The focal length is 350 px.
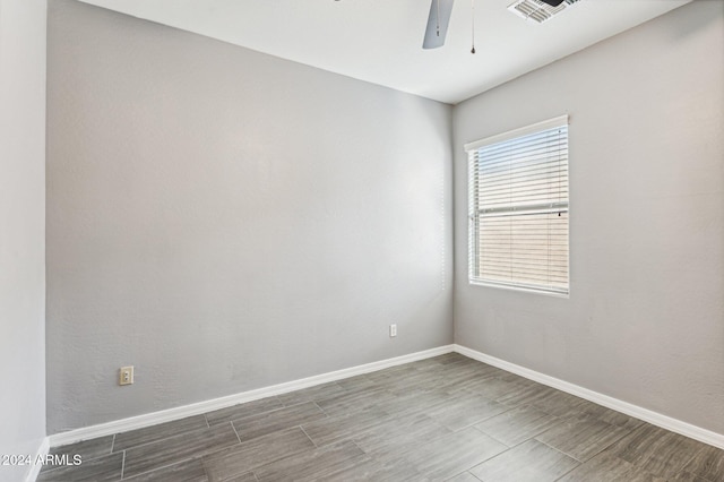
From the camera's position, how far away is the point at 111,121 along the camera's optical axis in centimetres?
227

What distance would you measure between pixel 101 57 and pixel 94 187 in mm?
824

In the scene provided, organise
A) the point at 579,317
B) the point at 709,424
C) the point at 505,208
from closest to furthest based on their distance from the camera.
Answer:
the point at 709,424, the point at 579,317, the point at 505,208

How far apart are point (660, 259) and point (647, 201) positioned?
39 cm

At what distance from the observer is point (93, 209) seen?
2.22 metres

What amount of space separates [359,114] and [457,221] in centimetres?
156

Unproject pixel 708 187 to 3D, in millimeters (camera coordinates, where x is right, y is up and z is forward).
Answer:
(2098, 325, 2139)

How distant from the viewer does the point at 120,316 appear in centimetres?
229

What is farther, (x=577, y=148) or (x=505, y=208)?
(x=505, y=208)

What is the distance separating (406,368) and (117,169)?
2848mm

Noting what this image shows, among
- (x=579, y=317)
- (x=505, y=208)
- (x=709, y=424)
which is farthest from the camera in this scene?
(x=505, y=208)

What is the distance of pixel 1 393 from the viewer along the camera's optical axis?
55.1 inches

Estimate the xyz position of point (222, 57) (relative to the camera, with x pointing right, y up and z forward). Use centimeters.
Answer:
(-103, 136, 262)

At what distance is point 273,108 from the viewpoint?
283 centimetres

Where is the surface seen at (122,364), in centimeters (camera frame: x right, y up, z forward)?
(-155, -80, 229)

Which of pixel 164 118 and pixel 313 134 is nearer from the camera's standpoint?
pixel 164 118

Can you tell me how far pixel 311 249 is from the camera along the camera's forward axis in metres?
3.00

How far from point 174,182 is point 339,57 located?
1601mm

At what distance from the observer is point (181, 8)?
2246 millimetres

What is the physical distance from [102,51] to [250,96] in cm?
93

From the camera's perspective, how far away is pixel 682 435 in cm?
222

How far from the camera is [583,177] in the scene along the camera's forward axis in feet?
9.02
